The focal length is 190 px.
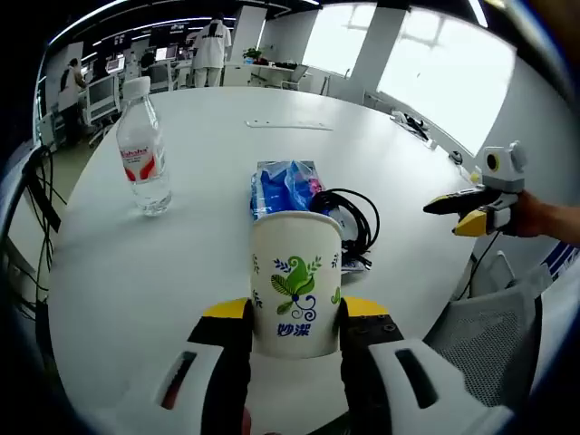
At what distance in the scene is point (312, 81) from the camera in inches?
121.93

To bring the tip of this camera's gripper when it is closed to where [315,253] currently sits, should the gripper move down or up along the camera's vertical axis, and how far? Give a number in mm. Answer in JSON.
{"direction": "up", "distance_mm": 31}

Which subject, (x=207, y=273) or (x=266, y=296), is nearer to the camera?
(x=266, y=296)

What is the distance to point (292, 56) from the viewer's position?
3.62 metres

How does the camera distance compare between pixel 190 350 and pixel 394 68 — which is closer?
pixel 190 350

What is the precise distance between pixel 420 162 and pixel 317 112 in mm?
484

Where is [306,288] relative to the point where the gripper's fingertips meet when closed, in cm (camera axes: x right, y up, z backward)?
(0.8, 1.4, 3.4)

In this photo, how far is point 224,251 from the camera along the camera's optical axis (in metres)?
0.21

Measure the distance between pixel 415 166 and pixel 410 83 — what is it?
2341mm

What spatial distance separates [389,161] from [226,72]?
118.44 inches

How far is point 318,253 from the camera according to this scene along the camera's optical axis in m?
0.10

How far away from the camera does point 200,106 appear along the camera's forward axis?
1.703 feet

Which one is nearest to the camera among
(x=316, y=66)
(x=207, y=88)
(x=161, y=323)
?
(x=161, y=323)

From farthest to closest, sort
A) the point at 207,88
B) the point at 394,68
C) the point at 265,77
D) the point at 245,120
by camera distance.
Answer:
the point at 265,77 → the point at 394,68 → the point at 207,88 → the point at 245,120

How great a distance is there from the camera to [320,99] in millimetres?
958

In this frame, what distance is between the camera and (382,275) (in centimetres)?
24.0

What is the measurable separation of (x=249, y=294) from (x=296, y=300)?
11.5 centimetres

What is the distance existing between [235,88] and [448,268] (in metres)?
1.10

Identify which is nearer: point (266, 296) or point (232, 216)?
point (266, 296)

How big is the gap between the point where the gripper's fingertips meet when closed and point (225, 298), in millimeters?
92

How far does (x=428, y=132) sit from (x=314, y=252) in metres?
1.91

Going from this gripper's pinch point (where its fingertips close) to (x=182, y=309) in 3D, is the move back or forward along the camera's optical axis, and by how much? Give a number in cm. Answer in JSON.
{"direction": "forward", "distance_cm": 2.7}

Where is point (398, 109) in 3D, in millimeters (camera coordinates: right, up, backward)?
(1453, 1515, -2113)

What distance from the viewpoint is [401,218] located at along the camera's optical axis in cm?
34.2

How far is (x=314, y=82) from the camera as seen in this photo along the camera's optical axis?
320.5 centimetres

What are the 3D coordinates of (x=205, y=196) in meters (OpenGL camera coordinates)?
(-0.133, 0.029, -0.259)

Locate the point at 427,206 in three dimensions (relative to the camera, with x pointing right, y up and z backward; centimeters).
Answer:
(19.5, 1.5, -23.5)
